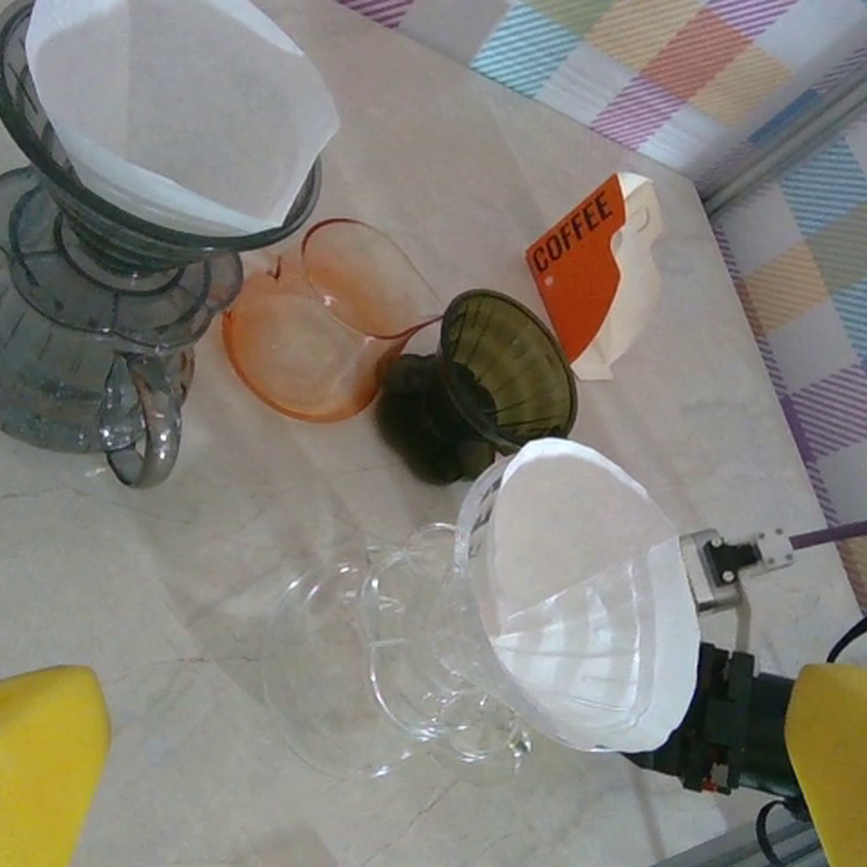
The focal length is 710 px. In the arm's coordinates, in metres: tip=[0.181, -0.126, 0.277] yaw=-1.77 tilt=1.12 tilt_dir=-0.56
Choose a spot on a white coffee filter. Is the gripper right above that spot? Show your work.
White coffee filter: pixel (578, 596)
Where the gripper would land: (49, 814)
Gap right in the image ≈ 0.131 m
Gap up in the image ≈ 0.066 m
Image right, in the arm's axes = (cos(yaw), sin(yaw)) = (cos(-1.77), sin(-1.77)) = (-0.198, -0.980)
Image up, in the arm's axes = (-sin(yaw), cos(yaw)) = (0.980, -0.198)
Move = gap right * image right + gap up * image up = 0.131 * (-0.198, -0.980) + 0.066 * (0.980, -0.198) = (0.039, -0.141) m
Target = tip + move = (0.181, -0.126) + (0.039, -0.141) = (0.220, -0.267) m
Distance to move = sqrt(0.039^2 + (-0.141)^2) = 0.146 m
Lined up (within 0.02 m)? 0.146 >= 0.02, so no
